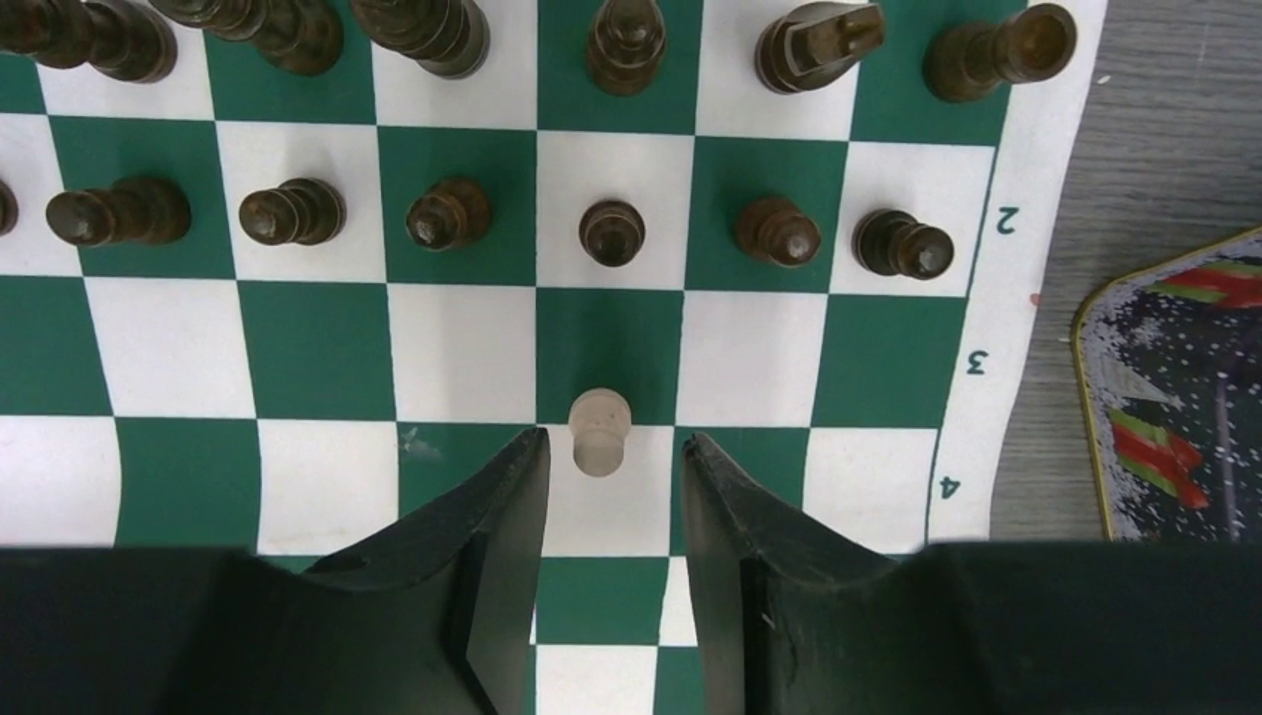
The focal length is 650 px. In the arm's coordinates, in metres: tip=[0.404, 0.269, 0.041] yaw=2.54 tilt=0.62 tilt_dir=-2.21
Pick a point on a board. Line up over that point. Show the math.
Board: pixel (256, 393)
Going straight down, the gripper lands at: (610, 443)
Error right in the picture ≈ -0.092 m
Error up in the picture ≈ 0.006 m
Picture right, in the arm's axes = (cos(yaw), sin(yaw)) = (cos(2.54), sin(2.54)) = (-0.824, 0.566)
Picture up, in the arm's axes = (-sin(yaw), cos(yaw)) = (-0.566, -0.824)
Move = error right * picture right + error up * picture up = -0.092 * (-0.824, 0.566) + 0.006 * (-0.566, -0.824) = (0.072, -0.057) m
Goal = tip + move = (0.404, 0.269) + (0.072, -0.057) = (0.476, 0.212) m
Distance to move = sqrt(0.072^2 + (-0.057)^2) = 0.092 m
Lined up before moving (within 0.02 m)? 0.092 >= 0.02, so no
